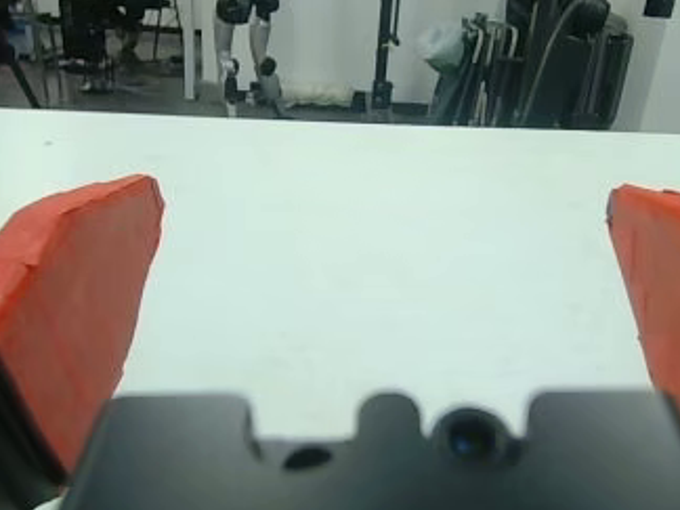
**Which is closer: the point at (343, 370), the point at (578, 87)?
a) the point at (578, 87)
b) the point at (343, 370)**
b

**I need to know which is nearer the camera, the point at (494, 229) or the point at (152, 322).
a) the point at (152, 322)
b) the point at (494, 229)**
a

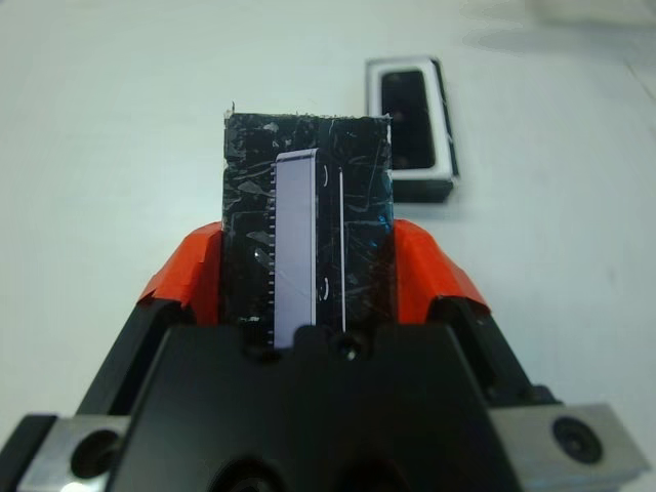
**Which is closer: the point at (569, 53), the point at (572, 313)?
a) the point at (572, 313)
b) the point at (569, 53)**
a

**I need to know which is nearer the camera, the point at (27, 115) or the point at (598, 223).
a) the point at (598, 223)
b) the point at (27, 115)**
a

